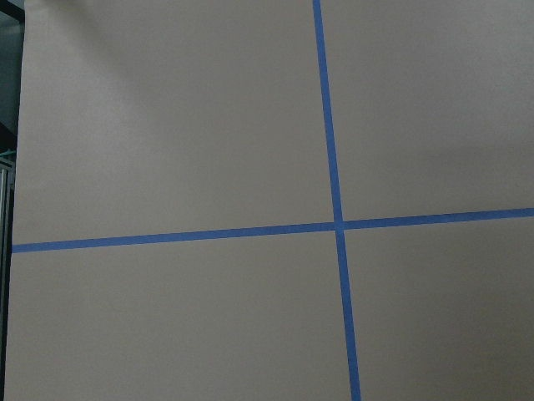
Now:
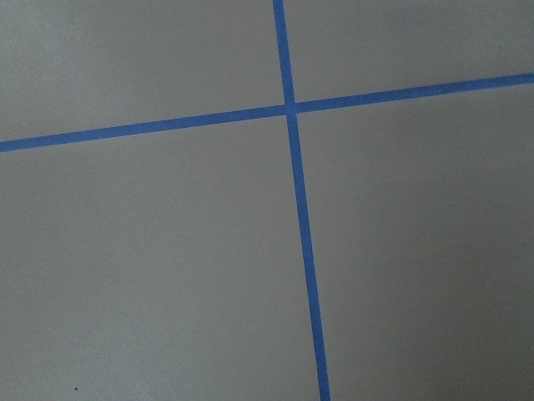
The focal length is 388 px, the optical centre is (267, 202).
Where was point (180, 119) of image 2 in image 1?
[246, 228]
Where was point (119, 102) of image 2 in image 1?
[197, 212]
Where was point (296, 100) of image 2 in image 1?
[344, 219]
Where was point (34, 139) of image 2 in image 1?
[124, 238]
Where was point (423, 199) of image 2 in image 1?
[455, 311]
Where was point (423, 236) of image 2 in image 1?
[456, 345]
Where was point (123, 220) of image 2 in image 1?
[189, 312]
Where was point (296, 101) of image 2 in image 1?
[344, 220]
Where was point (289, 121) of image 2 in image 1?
[337, 235]
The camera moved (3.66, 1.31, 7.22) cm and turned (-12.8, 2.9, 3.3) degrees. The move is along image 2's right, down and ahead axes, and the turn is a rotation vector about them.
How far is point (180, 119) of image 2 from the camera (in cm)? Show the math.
Same point in image 1: (246, 228)
Lens distortion: small
Corrected for the turn = (246, 228) rotated by (12.8, -2.9, -3.3) degrees = (225, 143)
Disparity in x = 225 − 180 = 45 px
Pixels from centre = 225 − 267 = -42 px
Depth = (focal length × move right − pixels from centre × move ahead) ÷ disparity = (388 × 3.66 − (-42) × 7.22) ÷ 45 = (1420.08 − (-303.24)) ÷ 45 = 1723.32 ÷ 45 = 38.3 cm
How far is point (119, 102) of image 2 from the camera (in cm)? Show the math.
Same point in image 1: (197, 212)
Lens distortion: small
Corrected for the turn = (197, 212) rotated by (12.8, -2.9, -3.3) degrees = (173, 129)
Disparity in x = 173 − 119 = 54 px
Pixels from centre = 173 − 267 = -94 px
Depth = (focal length × move right − pixels from centre × move ahead) ÷ disparity = (388 × 3.66 − (-94) × 7.22) ÷ 54 = (1420.08 − (-678.68)) ÷ 54 = 2098.76 ÷ 54 = 38.9 cm
